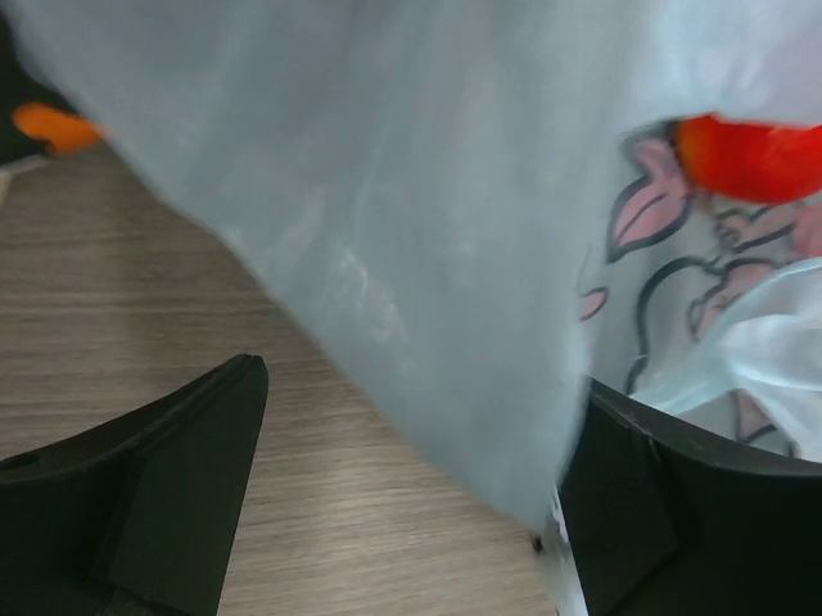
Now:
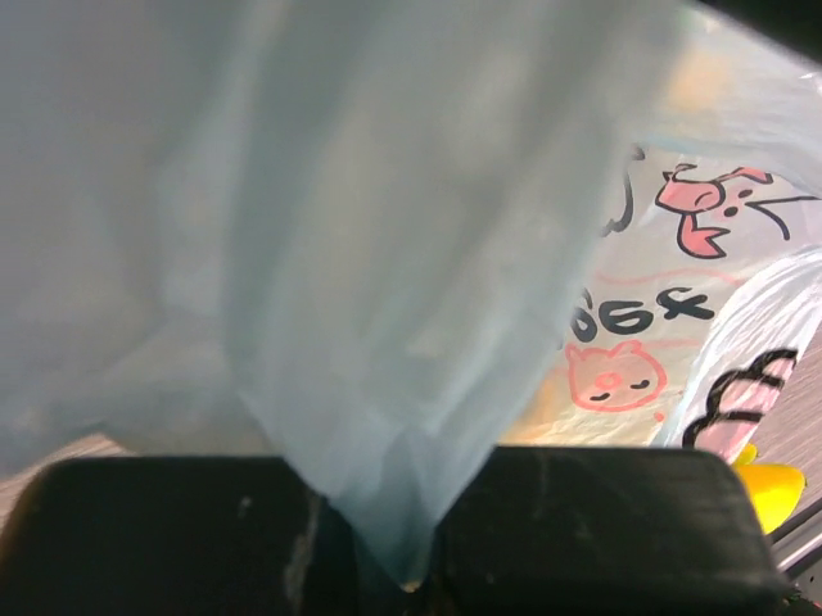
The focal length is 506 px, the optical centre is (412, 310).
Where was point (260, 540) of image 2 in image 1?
on the gripper
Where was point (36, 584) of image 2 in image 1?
on the gripper
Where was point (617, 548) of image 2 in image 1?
on the gripper
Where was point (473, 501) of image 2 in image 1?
on the gripper
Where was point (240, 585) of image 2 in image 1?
on the gripper
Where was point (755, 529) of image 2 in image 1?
on the gripper
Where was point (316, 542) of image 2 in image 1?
on the gripper
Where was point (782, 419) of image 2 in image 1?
out of view
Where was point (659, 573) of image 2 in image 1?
on the gripper
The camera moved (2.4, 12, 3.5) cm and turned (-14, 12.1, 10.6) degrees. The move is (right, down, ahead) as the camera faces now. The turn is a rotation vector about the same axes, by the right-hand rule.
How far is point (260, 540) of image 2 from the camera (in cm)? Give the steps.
Match in image 1: it moves with the camera, so can't triangulate
Depth by eye ≈ 3.1 cm
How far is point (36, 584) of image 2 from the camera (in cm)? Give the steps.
Match in image 1: it moves with the camera, so can't triangulate
Depth by eye ≈ 3.0 cm
